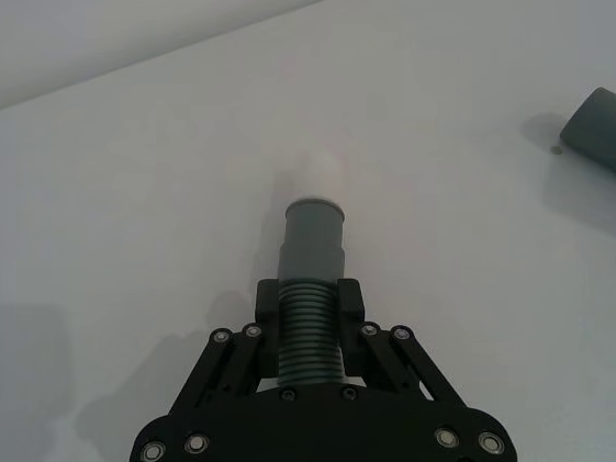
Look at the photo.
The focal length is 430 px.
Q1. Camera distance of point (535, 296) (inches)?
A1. 8.2 in

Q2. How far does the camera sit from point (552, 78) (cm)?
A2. 29.5 cm

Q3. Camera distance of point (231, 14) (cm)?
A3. 35.6 cm

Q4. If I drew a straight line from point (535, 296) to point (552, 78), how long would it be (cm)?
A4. 17.0 cm

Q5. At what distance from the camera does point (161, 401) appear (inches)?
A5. 7.3 in

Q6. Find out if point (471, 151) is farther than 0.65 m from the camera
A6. no

